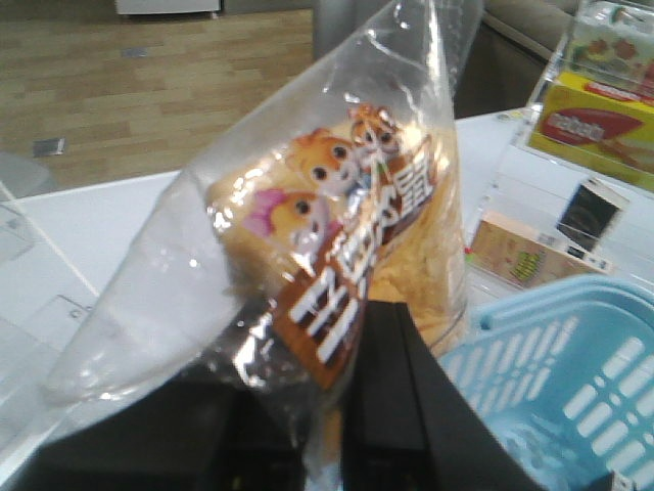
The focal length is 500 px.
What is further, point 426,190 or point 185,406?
point 426,190

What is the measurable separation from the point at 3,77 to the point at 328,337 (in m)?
2.988

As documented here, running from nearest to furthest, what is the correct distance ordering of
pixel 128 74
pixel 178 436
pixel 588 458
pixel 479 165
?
pixel 178 436 < pixel 588 458 < pixel 479 165 < pixel 128 74

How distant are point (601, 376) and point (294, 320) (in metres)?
0.455

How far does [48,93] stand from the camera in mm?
2411

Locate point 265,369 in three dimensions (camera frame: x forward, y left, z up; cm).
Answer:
(8.4, 1.1, -2.5)

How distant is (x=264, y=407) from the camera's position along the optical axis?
0.084 metres

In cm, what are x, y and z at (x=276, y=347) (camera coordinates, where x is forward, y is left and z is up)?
(8.6, 0.9, -2.1)

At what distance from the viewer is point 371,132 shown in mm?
112

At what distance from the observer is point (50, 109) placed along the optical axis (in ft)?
7.572

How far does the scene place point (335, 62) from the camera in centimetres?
12.4

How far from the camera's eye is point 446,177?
13.1 centimetres

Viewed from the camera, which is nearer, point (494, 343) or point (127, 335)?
point (127, 335)

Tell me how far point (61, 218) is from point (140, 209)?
0.101 meters

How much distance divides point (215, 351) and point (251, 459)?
19 millimetres

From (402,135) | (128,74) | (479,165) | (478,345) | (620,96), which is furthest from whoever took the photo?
(128,74)

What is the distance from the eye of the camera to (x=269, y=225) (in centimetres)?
9.4

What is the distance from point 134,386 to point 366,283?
5.8 centimetres

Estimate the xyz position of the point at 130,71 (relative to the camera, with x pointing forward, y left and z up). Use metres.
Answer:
(2.619, 1.026, 0.787)

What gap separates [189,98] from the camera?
2.460 metres

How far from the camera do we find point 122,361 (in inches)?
4.62

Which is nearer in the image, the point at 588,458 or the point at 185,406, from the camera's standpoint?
the point at 185,406

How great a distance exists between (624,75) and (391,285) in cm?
55.3
